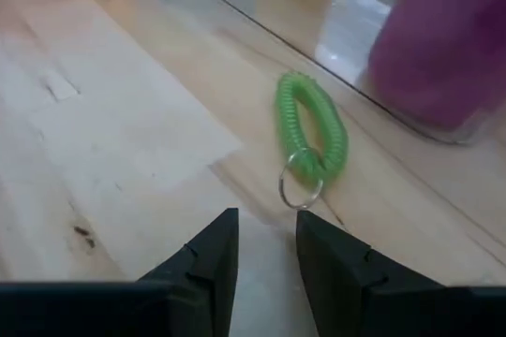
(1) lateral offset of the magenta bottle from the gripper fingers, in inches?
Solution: 3.1 inches right
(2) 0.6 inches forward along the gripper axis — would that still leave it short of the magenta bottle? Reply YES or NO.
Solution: YES
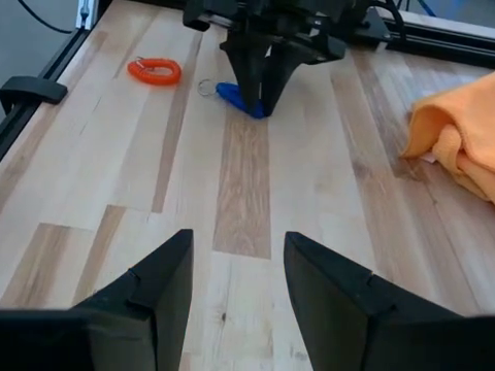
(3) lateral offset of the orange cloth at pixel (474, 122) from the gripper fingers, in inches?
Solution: 9.4 inches right
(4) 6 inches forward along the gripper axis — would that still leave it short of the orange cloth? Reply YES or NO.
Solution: YES
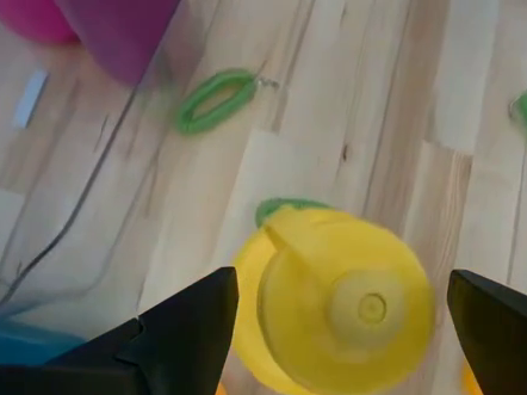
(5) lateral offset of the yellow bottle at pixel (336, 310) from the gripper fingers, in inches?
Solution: 0.2 inches left
